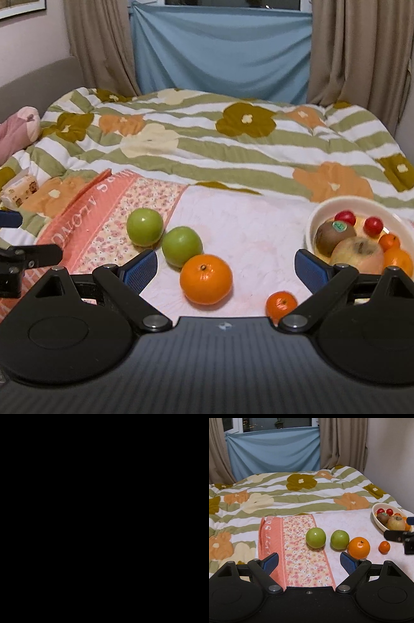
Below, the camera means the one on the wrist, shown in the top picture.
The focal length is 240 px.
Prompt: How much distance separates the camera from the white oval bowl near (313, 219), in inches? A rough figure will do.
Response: 13

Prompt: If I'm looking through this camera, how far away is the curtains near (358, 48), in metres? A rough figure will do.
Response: 0.90

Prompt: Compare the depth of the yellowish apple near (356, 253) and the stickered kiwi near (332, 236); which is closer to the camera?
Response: yellowish apple

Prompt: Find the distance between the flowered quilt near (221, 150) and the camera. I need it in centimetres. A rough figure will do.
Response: 84

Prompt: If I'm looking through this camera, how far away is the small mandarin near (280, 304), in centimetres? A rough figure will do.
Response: 24

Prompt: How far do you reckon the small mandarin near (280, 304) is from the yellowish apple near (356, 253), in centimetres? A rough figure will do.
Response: 11

